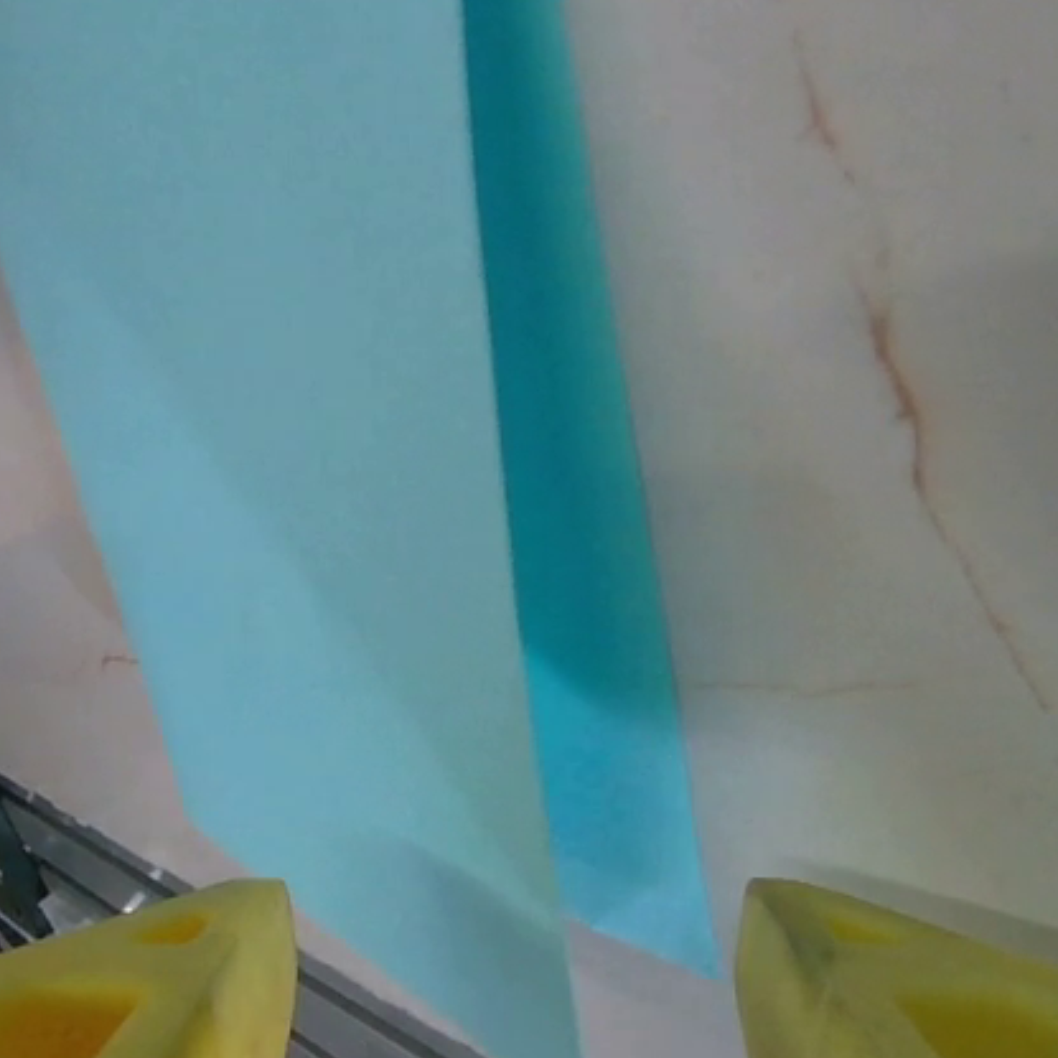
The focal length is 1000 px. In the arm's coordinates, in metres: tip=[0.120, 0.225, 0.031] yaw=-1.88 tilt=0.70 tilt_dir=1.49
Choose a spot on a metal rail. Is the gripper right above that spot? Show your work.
Metal rail: pixel (370, 1028)
Where the gripper would land: (640, 800)
Error right in the picture ≈ -0.056 m
Error up in the picture ≈ -0.108 m
Picture right, in the arm's axes = (cos(yaw), sin(yaw)) = (cos(-1.88), sin(-1.88)) = (-0.304, -0.953)
Picture up, in the arm's axes = (-sin(yaw), cos(yaw)) = (0.953, -0.304)
Move = error right × picture right + error up × picture up = -0.056 × (-0.304, -0.953) + (-0.108) × (0.953, -0.304) = (-0.086, 0.086) m
Target = tip + move = (0.120, 0.225) + (-0.086, 0.086) = (0.034, 0.311) m
Distance to move = √((-0.086)² + 0.086²) = 0.122 m
Lined up (within 0.02 m)? 0.122 ≥ 0.02, so no
